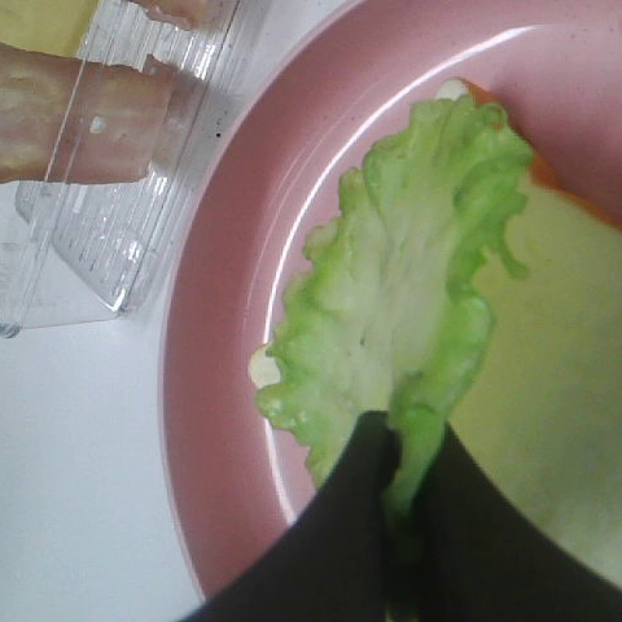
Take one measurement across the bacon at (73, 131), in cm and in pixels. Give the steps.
Physical size ≈ 4.1 cm
Opposite edges: (73, 58), (73, 182)
Apparent size = 182 - 58 = 124 px
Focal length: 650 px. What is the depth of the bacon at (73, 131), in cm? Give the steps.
Distance = focal length · physical size / apparent size = 650 · 4.1 / 124 = 21.5 cm
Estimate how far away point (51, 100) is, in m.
0.21
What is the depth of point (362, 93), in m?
0.19
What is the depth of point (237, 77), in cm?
24.4
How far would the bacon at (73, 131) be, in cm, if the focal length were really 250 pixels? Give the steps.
Distance = focal length · physical size / apparent size = 250 · 4.1 / 124 = 8.3 cm
